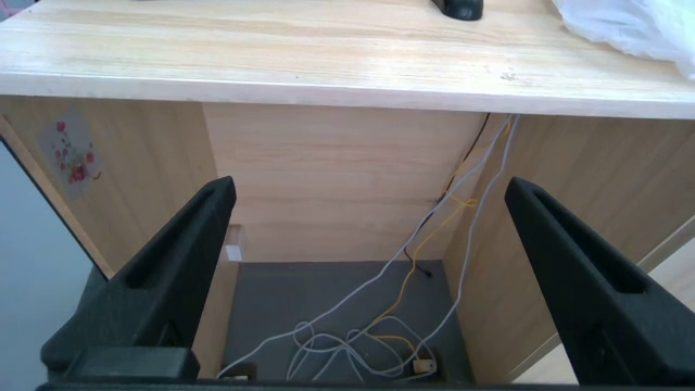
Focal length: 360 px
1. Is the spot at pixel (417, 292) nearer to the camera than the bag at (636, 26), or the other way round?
the bag at (636, 26)
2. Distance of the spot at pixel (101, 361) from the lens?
6.4 cm
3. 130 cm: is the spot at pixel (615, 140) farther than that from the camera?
no
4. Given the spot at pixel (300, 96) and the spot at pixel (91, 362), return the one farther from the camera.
the spot at pixel (300, 96)
